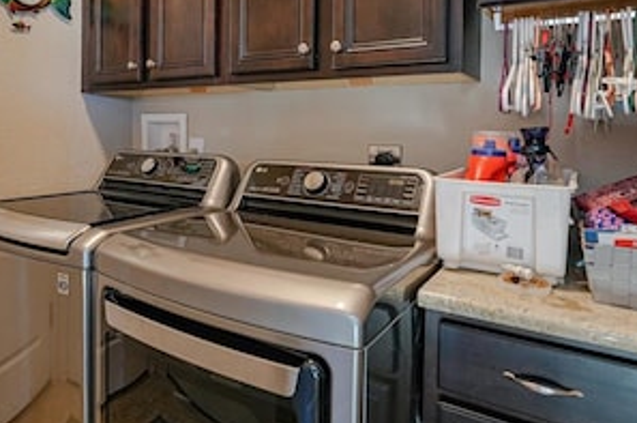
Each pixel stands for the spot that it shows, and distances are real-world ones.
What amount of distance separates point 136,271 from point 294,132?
1039 millimetres

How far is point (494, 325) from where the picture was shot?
105 centimetres

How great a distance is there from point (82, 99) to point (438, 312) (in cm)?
182

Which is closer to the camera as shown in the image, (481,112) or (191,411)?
(191,411)

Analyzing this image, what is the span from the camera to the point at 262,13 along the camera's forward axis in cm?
157

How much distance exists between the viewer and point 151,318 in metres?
1.10

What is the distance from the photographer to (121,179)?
6.70 feet

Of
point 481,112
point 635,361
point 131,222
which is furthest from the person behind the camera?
point 481,112

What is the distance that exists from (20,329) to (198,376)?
0.64 m

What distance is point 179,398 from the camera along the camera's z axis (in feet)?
3.72

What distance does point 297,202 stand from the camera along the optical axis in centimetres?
164

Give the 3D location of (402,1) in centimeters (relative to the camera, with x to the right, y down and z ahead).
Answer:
(23, -61, 135)

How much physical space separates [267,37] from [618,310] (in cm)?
118

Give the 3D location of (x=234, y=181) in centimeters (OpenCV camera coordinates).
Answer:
(-33, -13, 183)

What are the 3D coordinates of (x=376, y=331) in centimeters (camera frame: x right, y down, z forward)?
(9, 21, 97)

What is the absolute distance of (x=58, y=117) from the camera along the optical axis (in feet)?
6.57

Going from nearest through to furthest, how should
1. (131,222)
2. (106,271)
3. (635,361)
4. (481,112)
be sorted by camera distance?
(635,361), (106,271), (131,222), (481,112)

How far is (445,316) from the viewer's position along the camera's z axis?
3.59 feet

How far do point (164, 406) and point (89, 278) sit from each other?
36cm

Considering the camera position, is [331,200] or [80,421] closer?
[80,421]

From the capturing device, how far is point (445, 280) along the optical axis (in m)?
1.17

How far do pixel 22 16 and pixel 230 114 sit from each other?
96 cm

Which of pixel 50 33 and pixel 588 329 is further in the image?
pixel 50 33
